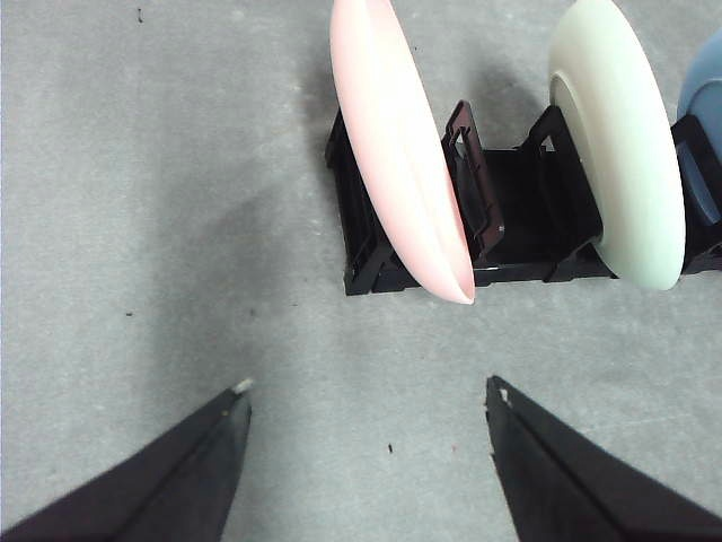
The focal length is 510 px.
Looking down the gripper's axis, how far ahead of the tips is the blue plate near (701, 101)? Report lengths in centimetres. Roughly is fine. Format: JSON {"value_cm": 32}
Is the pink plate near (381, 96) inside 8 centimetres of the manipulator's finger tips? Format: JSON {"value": false}
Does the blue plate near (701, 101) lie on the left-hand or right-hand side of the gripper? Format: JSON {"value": "right"}
